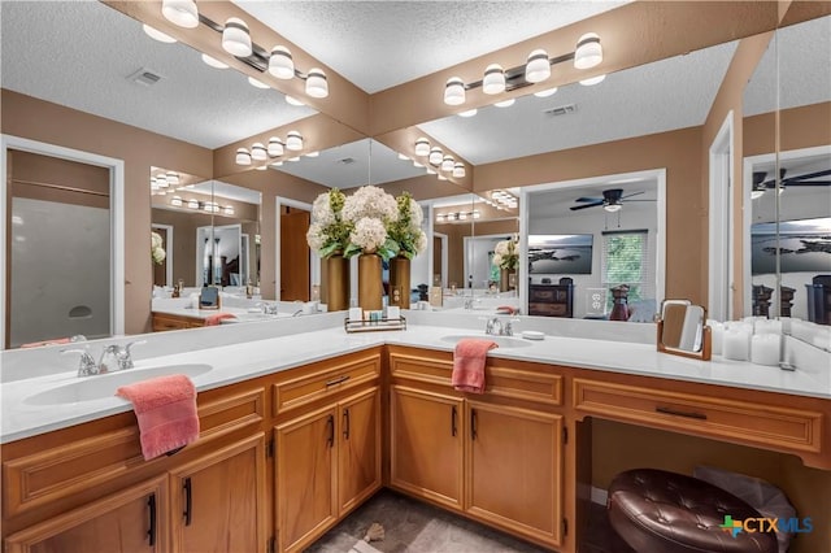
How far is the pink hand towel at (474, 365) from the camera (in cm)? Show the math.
Endpoints: (474, 338), (474, 393)
Real span ≈ 26.5 cm
Span in pixels = 393 - 338 = 55 px
Focal length ≈ 360 px
Depth = focal length × real span / span in pixels = 360 × 26.5 / 55 = 173.5 cm
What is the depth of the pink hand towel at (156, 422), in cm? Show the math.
Endpoints: (152, 378), (175, 452)
Real span ≈ 23.0 cm
Span in pixels = √((175 - 152)² + (452 - 378)²) = 77 px
Depth = focal length × real span / span in pixels = 360 × 23.0 / 77 = 107.5 cm
